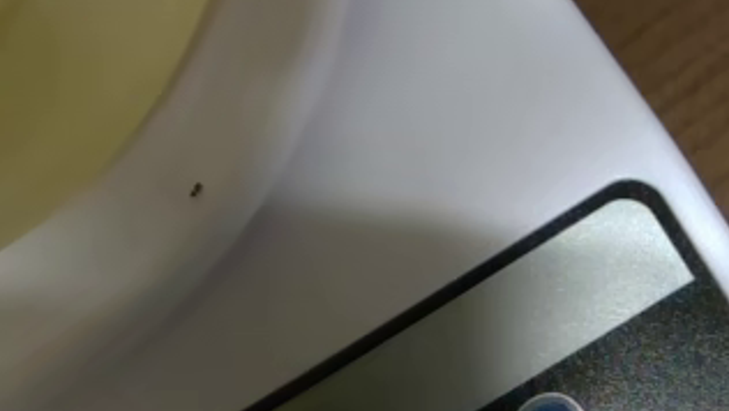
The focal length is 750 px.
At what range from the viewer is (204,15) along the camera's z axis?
0.089 metres

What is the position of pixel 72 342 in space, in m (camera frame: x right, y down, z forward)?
(-0.036, 0.017, 0.089)

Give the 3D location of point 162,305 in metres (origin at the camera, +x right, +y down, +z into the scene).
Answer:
(-0.026, 0.013, 0.093)

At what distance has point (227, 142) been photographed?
0.293ft

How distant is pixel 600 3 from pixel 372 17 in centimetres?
4.2

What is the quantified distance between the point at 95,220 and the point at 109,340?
1.6cm

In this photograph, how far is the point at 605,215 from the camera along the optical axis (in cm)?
9.4

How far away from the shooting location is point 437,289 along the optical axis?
9.4 centimetres

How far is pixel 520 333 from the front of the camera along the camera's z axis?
0.094 metres

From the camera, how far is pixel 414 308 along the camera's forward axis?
9.4cm

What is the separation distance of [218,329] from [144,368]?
11 mm

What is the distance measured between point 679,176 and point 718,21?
0.036 meters

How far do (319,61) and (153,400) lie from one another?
4.8 centimetres

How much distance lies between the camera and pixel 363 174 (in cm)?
9.6

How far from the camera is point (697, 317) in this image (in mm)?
93

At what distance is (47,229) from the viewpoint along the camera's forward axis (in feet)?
0.284

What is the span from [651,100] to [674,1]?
0.016 metres

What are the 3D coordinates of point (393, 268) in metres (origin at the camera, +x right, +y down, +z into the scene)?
(0.003, 0.008, 0.095)
